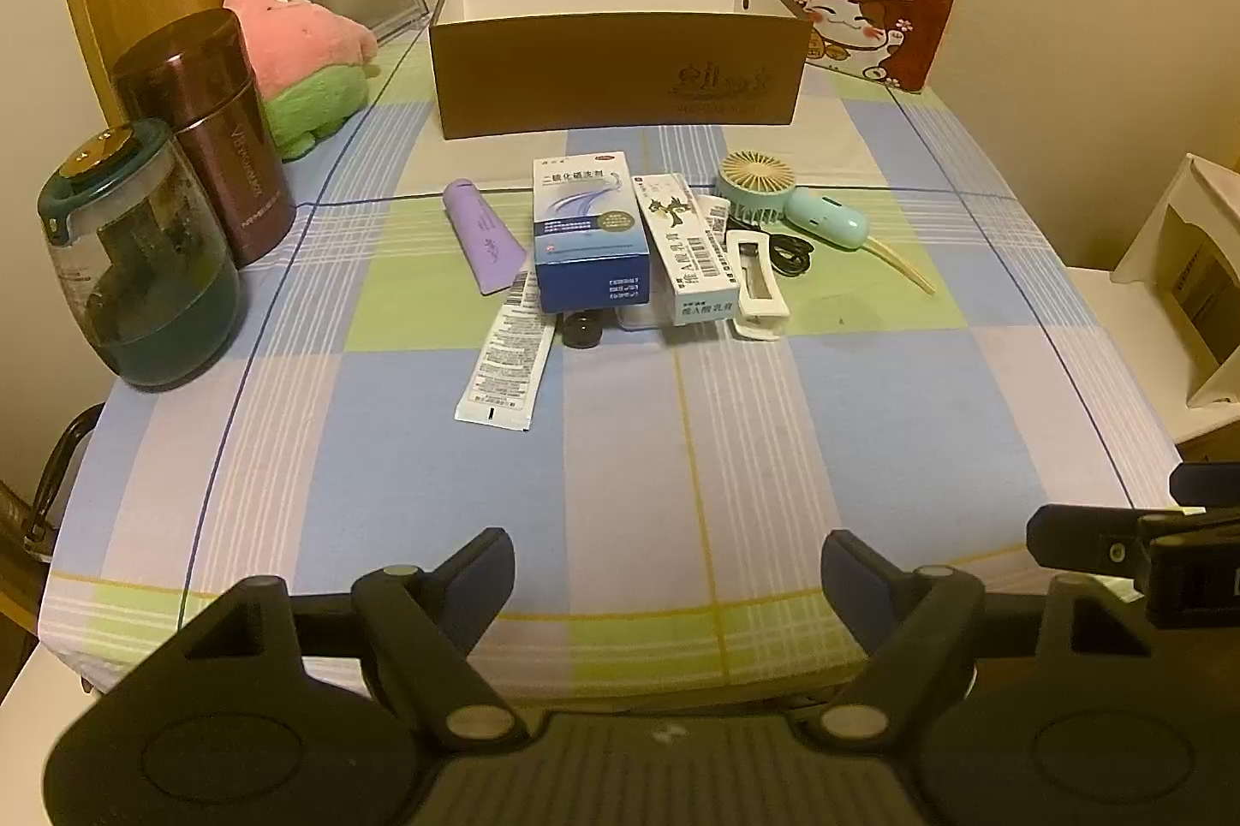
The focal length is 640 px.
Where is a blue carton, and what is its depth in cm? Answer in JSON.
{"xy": [592, 257], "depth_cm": 35.2}
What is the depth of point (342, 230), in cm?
46.7
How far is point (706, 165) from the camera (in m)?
0.548
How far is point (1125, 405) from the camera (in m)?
0.411
